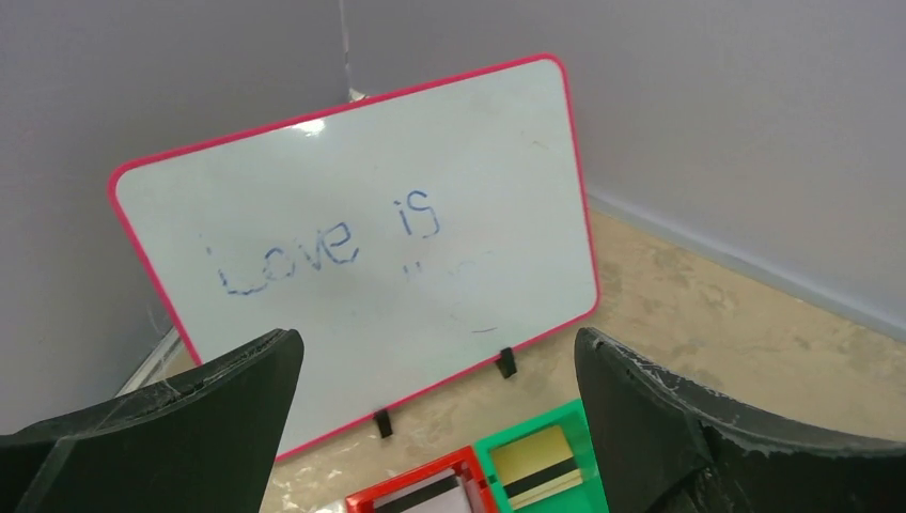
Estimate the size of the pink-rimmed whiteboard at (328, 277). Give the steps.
Physical span ~ 41.7 cm
Edge pixels: (172, 319), (587, 208)
Apparent span = sqrt((587 - 172)**2 + (319 - 208)**2) = 430 px
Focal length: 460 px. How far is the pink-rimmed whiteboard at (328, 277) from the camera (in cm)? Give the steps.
Depth = focal length * physical span / apparent span = 460 * 41.7 / 430 = 44.6 cm
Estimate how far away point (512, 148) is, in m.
0.460
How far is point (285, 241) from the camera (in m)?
0.399
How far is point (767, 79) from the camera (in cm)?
48.1
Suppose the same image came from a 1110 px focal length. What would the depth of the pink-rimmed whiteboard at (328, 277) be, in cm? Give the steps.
Depth = focal length * physical span / apparent span = 1110 * 41.7 / 430 = 107.6 cm
